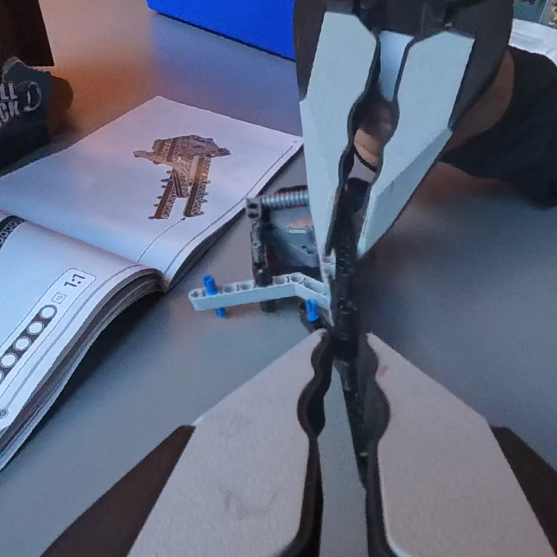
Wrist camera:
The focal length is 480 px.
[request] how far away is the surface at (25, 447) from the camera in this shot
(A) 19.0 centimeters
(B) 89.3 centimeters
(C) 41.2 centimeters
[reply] A
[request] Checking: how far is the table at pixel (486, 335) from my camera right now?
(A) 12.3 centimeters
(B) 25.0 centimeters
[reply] B
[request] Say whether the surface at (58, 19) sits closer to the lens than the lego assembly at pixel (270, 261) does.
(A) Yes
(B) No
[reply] B
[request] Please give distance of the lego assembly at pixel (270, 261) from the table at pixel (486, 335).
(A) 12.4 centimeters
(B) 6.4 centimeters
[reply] A
